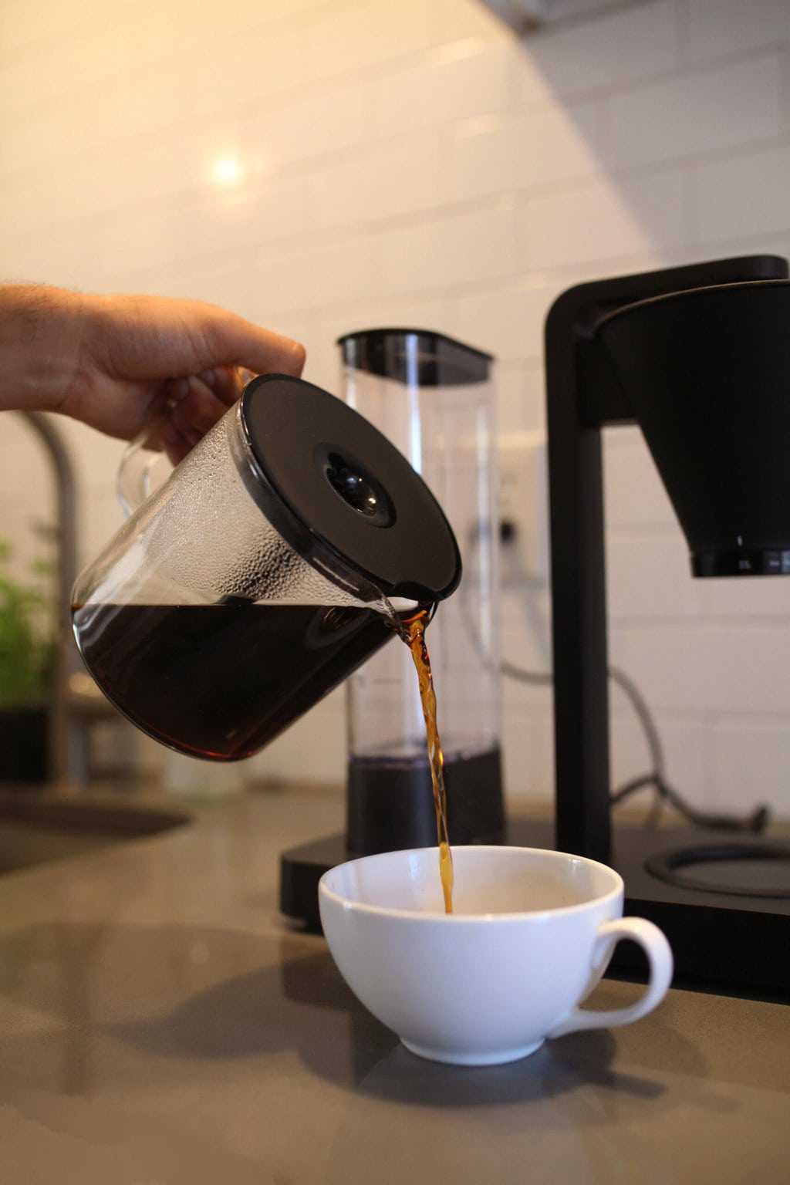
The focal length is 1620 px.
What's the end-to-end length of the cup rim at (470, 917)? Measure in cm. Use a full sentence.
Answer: Taking its longest dimension, the cup rim at (470, 917) measures about 10.8 cm.
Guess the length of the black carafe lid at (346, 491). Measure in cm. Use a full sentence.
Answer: Based on the photo, the length of the black carafe lid at (346, 491) is estimated at 11.2 cm.
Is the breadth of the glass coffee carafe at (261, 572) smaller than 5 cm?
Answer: no
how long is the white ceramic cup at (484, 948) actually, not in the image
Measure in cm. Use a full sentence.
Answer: The longest visible dimension of the white ceramic cup at (484, 948) is 12.5 cm.
